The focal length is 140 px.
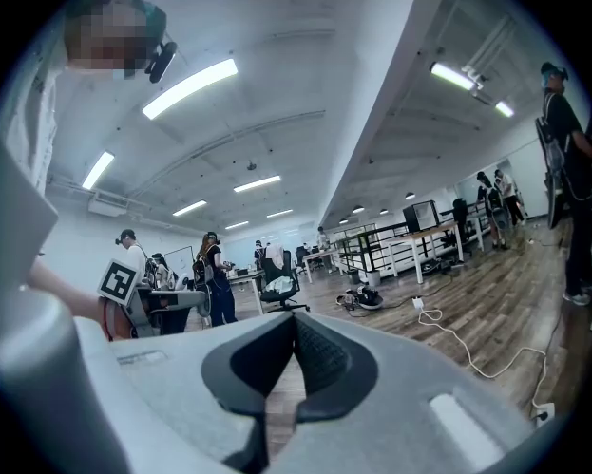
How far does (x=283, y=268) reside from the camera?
2304mm

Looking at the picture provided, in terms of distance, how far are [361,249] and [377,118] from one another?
2249 mm

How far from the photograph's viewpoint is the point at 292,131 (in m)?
2.937

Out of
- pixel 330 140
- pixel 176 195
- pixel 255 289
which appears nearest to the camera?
pixel 255 289

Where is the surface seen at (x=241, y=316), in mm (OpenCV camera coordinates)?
(-1012, 1488, 2357)

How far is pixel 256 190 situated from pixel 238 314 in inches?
177.01

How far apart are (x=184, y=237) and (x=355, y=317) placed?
21.821 ft

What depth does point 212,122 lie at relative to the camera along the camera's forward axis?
1.997 m

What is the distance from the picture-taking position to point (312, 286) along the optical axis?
3.556 meters

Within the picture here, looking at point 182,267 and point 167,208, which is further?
point 167,208

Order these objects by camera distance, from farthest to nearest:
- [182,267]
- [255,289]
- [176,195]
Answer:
[176,195] > [182,267] > [255,289]

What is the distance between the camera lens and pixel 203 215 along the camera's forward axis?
5.892 metres

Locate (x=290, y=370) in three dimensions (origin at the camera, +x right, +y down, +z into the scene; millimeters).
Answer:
(-46, 1102, 910)

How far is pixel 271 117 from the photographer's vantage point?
89.15 inches

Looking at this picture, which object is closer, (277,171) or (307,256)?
(307,256)

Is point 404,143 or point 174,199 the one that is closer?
point 404,143

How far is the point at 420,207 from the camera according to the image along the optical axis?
2.026 metres

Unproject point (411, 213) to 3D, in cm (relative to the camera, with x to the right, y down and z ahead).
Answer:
(203.7, -42.8, 210.0)

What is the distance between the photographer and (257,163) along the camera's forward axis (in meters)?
3.858

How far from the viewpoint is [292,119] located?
7.744ft

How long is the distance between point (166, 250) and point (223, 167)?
3956mm

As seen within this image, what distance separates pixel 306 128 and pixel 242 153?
1703 millimetres

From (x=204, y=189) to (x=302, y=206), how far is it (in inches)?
161.52
